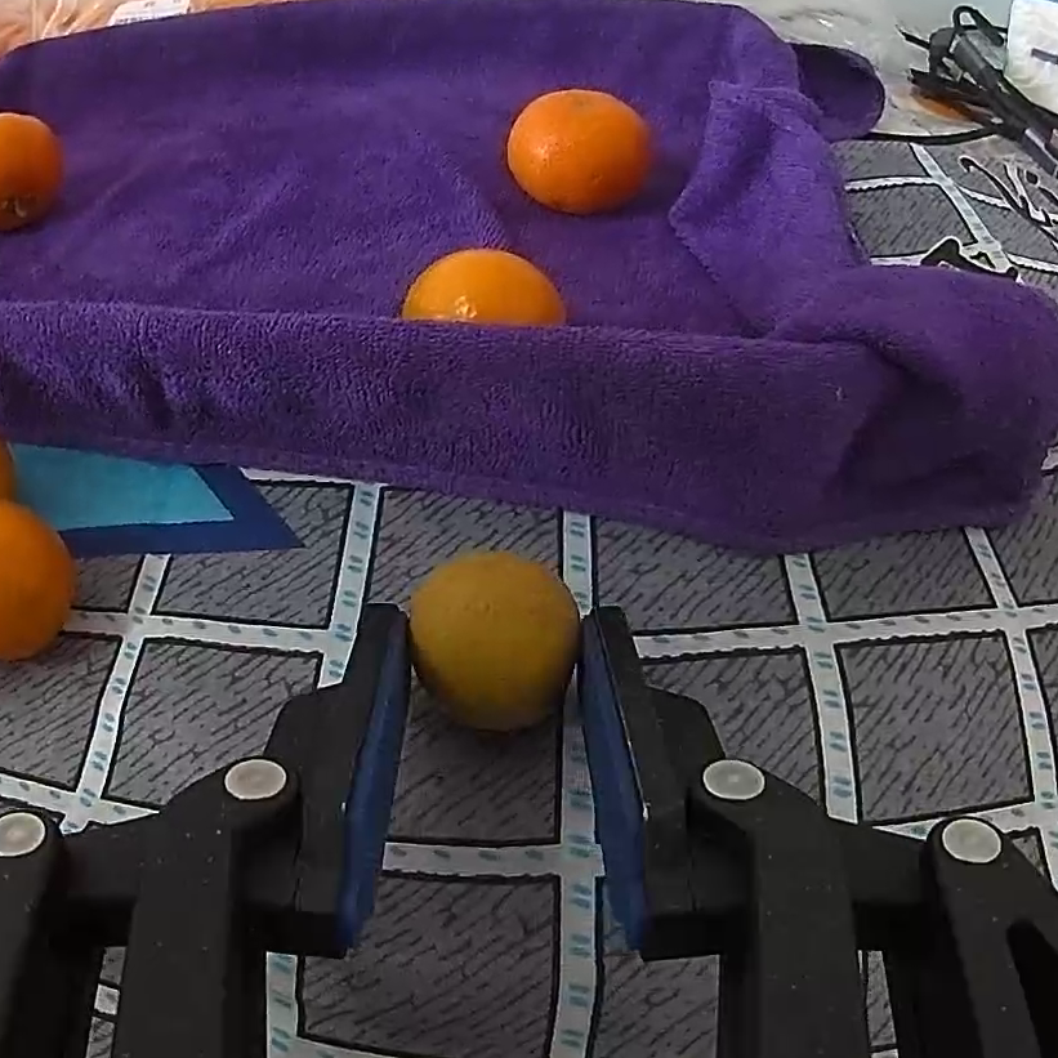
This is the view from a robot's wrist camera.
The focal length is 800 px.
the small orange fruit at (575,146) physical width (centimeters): 4.0
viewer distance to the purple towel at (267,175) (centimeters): 24.3
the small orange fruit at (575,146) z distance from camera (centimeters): 20.4
